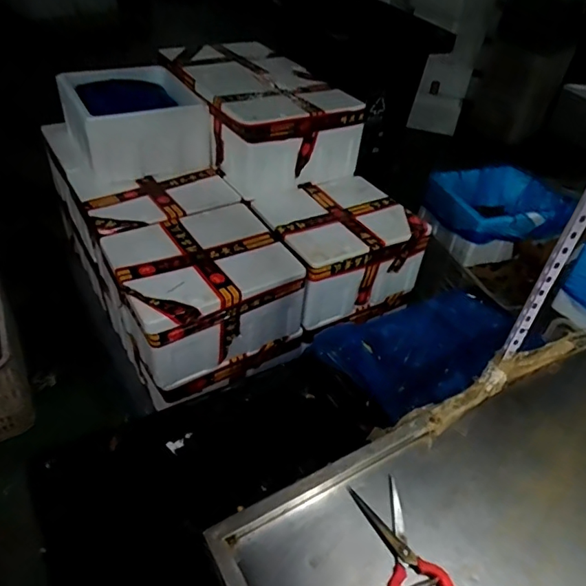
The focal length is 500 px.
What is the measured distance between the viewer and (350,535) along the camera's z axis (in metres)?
0.609

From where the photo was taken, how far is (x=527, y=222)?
6.045ft

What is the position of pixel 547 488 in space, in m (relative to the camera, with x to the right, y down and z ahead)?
(0.345, 0.265, 0.681)

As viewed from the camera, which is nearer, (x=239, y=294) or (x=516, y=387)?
(x=516, y=387)

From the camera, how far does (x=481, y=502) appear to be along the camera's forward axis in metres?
0.661

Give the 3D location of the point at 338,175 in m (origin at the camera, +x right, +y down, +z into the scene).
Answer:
(0.155, -0.405, 1.724)

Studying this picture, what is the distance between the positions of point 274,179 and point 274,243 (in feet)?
0.927

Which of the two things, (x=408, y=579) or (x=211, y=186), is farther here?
(x=211, y=186)

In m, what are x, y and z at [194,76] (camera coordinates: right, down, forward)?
(-0.341, -0.756, 1.750)

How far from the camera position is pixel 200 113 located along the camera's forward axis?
1.656 metres

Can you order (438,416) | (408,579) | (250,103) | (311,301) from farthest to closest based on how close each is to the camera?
1. (250,103)
2. (311,301)
3. (438,416)
4. (408,579)

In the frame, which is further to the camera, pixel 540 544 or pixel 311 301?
pixel 311 301

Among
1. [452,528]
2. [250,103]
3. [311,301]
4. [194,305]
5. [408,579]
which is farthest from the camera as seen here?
[250,103]

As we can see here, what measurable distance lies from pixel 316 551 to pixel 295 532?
0.033 metres

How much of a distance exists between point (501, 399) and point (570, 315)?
0.674m

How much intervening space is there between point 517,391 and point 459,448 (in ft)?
0.530

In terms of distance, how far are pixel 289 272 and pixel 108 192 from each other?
70.5 cm

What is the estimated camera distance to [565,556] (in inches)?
24.29

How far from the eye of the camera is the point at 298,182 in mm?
1661

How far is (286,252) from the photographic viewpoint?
1395 mm

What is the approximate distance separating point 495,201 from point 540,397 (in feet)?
4.959

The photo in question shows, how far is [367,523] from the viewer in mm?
621

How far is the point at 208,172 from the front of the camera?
1734 millimetres
